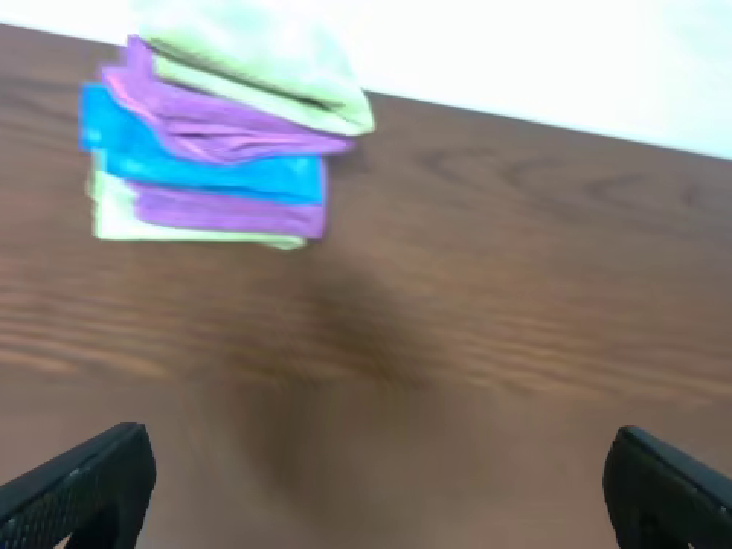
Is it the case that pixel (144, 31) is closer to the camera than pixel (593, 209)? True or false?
True.
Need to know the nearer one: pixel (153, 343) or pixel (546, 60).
Pixel (153, 343).
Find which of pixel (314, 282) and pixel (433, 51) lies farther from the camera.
Pixel (433, 51).
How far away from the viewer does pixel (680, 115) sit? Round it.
About 25 inches.
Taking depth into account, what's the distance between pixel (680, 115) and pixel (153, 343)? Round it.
About 27 inches.
